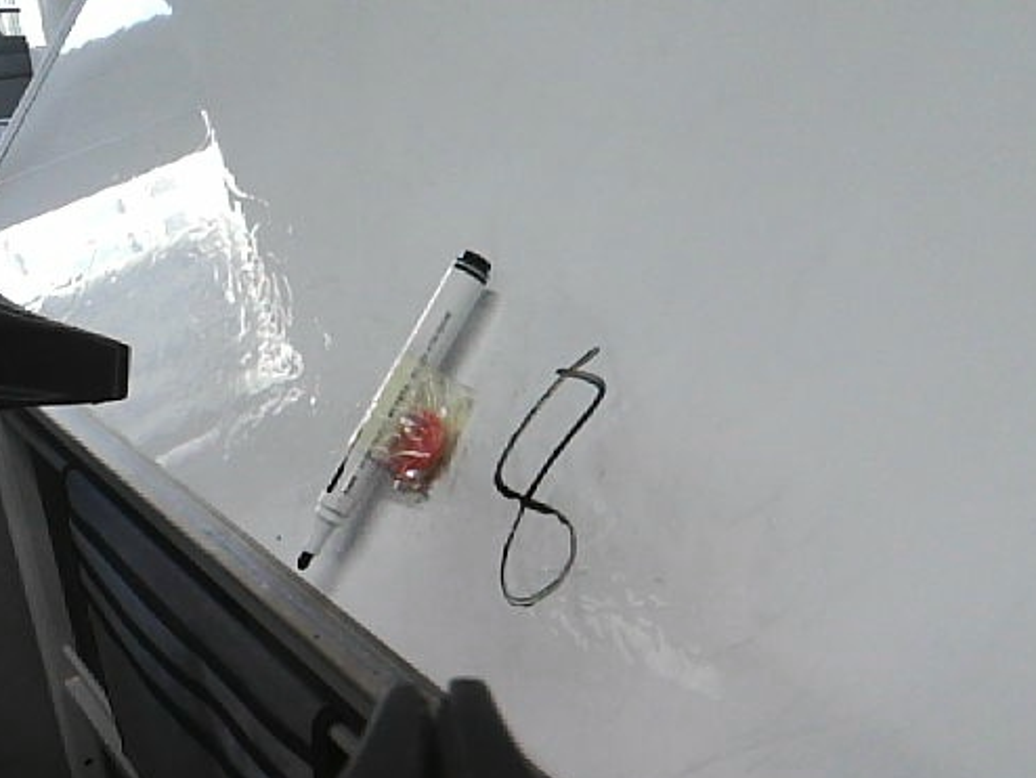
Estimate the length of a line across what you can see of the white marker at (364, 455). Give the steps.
Real size ≈ 14.7 cm
Opposite edges: (300, 568), (479, 255)
Size in pixels = √((479 − 300)² + (568 − 255)²) = 361 px
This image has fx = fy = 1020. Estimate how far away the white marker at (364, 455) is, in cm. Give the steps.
Depth = focal length × real size ÷ size in pixels = 1020 × 14.7 ÷ 361 = 41.5 cm
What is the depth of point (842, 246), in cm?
30.8
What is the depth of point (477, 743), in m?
0.094
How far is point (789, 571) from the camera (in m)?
0.286
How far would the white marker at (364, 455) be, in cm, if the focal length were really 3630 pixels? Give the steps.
Depth = focal length × real size ÷ size in pixels = 3630 × 14.7 ÷ 361 = 147.8 cm
